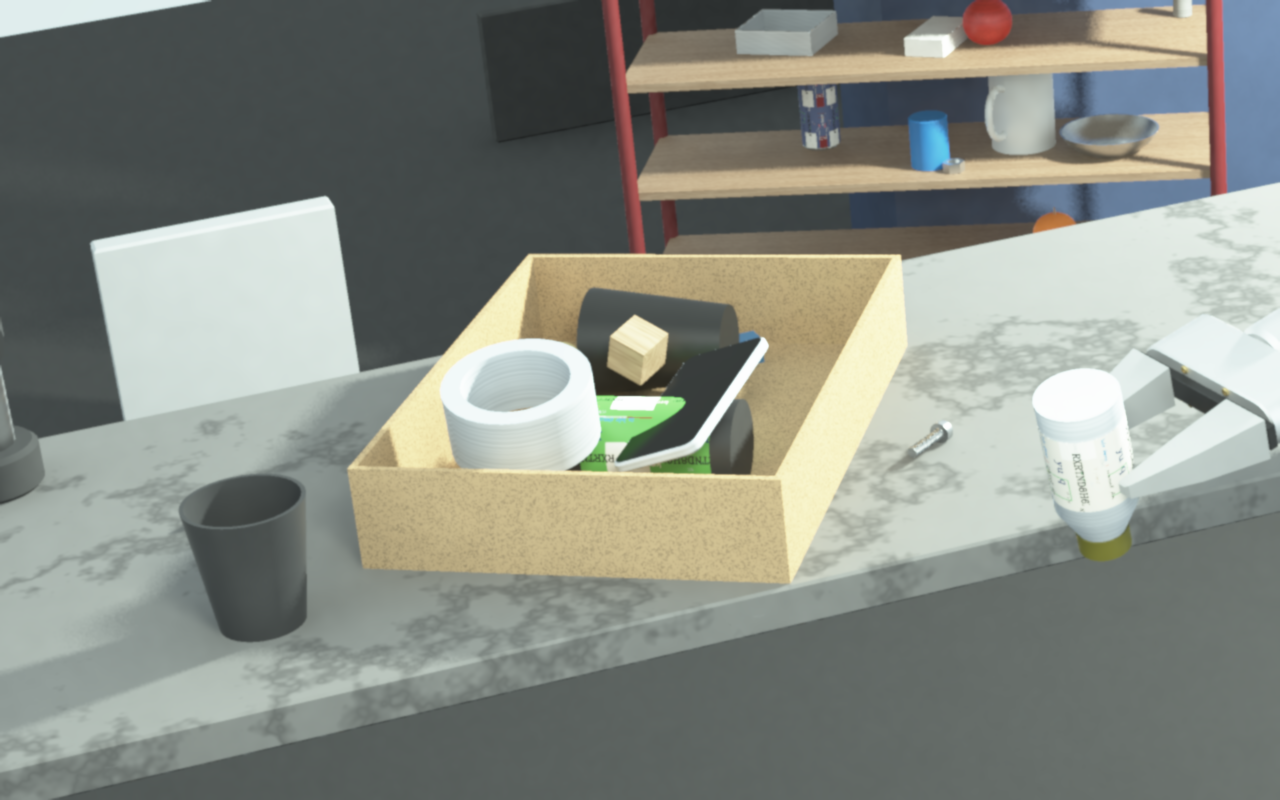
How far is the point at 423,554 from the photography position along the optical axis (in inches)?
76.42

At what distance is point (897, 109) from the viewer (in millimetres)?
4049

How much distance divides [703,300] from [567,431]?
345 millimetres

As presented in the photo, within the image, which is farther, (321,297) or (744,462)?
(321,297)

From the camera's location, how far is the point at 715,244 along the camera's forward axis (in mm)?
4112

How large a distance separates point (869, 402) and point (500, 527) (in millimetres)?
327

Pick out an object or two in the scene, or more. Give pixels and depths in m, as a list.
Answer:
- block (637, 350): 2.084 m
- bottle (1087, 458): 1.553 m

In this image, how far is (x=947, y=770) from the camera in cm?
303.8

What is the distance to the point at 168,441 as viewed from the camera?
7.214ft

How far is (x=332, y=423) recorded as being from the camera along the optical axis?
7.211 feet

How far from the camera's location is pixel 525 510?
1905mm

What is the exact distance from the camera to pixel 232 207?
16.442 feet

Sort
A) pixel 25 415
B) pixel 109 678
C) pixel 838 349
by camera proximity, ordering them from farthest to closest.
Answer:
pixel 25 415
pixel 838 349
pixel 109 678

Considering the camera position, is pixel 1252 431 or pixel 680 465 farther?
pixel 680 465

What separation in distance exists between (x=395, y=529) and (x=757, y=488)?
0.258 metres

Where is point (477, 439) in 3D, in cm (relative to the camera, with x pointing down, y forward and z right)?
(2.7, 193.0, -10.9)

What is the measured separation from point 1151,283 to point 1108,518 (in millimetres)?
743

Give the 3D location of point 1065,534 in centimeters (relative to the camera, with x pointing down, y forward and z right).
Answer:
(9.0, 191.5, 28.4)
